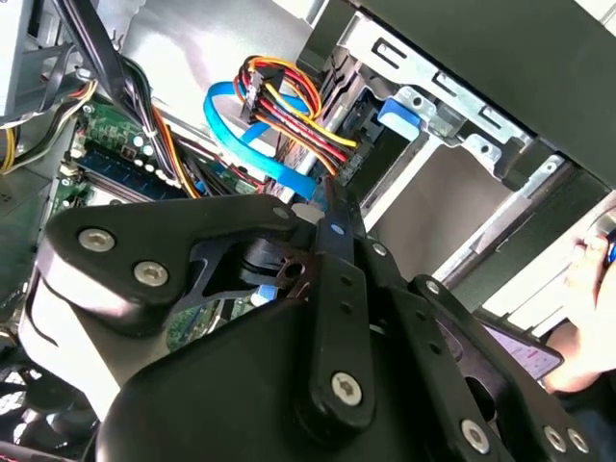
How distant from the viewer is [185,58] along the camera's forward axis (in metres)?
0.29

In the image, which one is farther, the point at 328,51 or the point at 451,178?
the point at 451,178

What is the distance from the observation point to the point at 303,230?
123 millimetres

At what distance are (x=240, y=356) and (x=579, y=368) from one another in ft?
1.68

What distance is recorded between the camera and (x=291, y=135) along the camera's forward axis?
0.15 metres

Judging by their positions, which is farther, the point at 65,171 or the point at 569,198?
the point at 65,171

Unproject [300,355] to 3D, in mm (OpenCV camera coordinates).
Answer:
(-1, 25, 76)

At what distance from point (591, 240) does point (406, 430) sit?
1.222 feet

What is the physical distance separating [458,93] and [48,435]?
15.05 inches

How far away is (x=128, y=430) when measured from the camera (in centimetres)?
5.3

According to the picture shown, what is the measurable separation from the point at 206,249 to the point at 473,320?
8.0 cm

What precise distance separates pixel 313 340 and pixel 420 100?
0.11 metres

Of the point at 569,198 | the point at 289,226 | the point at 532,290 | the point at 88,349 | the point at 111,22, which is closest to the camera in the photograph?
the point at 88,349

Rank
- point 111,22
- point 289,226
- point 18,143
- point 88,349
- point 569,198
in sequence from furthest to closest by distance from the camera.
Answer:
point 18,143
point 111,22
point 569,198
point 289,226
point 88,349

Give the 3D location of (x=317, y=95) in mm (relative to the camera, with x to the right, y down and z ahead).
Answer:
(5, -70, 202)

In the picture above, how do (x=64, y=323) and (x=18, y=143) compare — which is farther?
(x=18, y=143)

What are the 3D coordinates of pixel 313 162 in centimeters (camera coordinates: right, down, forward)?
(0.3, -2.9, 17.2)

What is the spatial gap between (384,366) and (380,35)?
0.335 ft

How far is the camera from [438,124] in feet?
0.50

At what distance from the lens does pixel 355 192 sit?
0.17 metres

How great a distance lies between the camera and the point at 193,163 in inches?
10.17

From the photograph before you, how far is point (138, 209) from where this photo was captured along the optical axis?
0.09m

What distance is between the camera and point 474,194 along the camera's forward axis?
21.1cm
